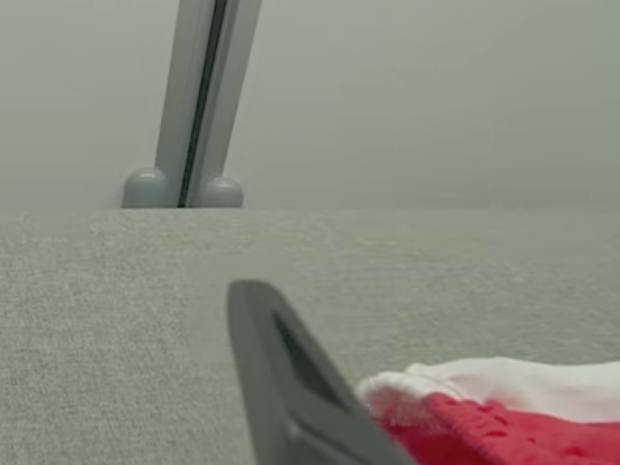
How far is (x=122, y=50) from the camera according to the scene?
62.4 centimetres

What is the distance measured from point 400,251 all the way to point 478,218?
3.03 inches

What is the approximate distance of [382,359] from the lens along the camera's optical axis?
0.285m

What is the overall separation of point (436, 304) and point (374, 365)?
62mm

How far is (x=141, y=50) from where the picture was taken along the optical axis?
63.1 cm

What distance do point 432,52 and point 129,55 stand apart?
264 millimetres

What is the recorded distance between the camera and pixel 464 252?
1.281ft

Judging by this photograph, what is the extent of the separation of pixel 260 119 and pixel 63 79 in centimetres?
17.8

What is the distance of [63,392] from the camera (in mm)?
231

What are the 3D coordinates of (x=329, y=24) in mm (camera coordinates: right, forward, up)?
(14, 669, 173)

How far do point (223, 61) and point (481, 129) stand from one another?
0.262 meters

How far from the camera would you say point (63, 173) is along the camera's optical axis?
2.161 ft

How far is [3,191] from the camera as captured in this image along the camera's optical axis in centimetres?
64.8

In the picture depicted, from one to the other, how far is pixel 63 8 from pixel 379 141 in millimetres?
315

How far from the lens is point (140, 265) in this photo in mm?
318

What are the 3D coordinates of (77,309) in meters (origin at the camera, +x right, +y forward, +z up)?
(-0.084, 0.275, -0.028)

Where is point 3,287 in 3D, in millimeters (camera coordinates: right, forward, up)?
(-116, 279, -21)

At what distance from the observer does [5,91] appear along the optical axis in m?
0.599
